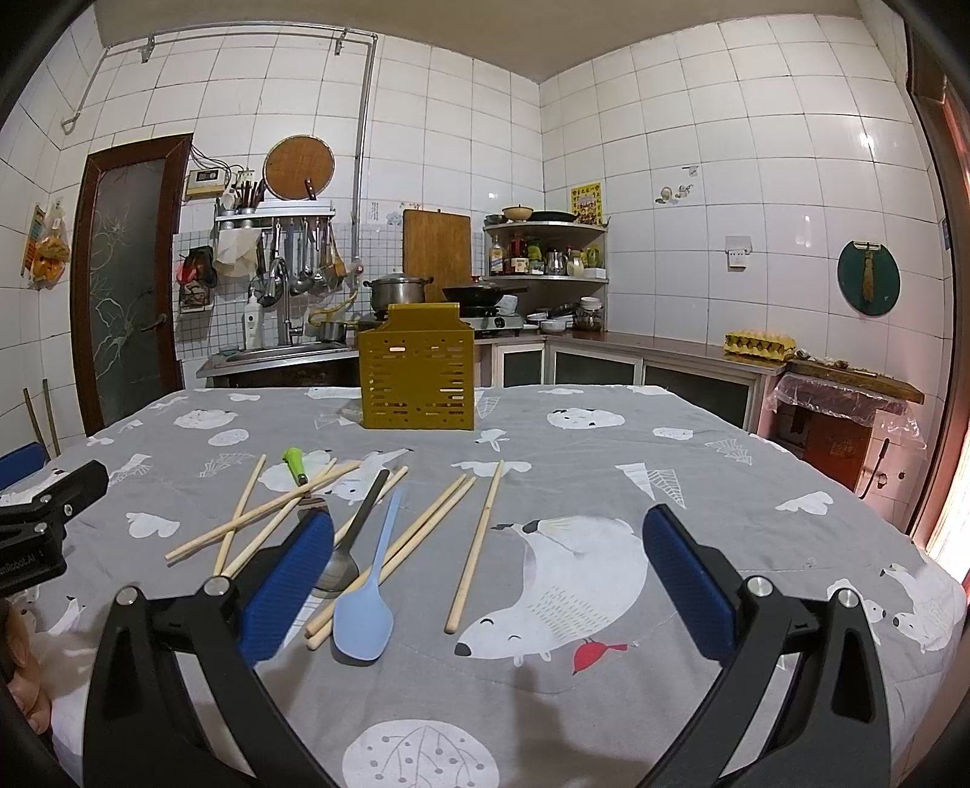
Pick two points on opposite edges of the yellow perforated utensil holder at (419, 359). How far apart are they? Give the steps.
Actual span: about 14.9 cm
Opposite edges: (359, 366), (473, 366)
Apparent span = 473 - 359 = 114 px
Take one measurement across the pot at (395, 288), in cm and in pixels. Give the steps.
Actual span: about 28.7 cm
Opposite edges: (370, 299), (433, 280)
Apparent span = sqrt((433 - 370)^2 + (299 - 280)^2) = 66 px
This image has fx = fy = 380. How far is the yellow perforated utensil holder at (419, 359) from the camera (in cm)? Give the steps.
Distance = focal length * actual span / apparent span = 380 * 14.9 / 114 = 49.7 cm
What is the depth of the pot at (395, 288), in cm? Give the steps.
Distance = focal length * actual span / apparent span = 380 * 28.7 / 66 = 165.2 cm
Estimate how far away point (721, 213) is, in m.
1.43
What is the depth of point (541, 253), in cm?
217.1
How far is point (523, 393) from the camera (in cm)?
64.4
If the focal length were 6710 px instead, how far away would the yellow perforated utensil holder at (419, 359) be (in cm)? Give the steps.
Distance = focal length * actual span / apparent span = 6710 * 14.9 / 114 = 877.0 cm
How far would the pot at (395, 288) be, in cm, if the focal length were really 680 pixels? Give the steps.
Distance = focal length * actual span / apparent span = 680 * 28.7 / 66 = 295.7 cm
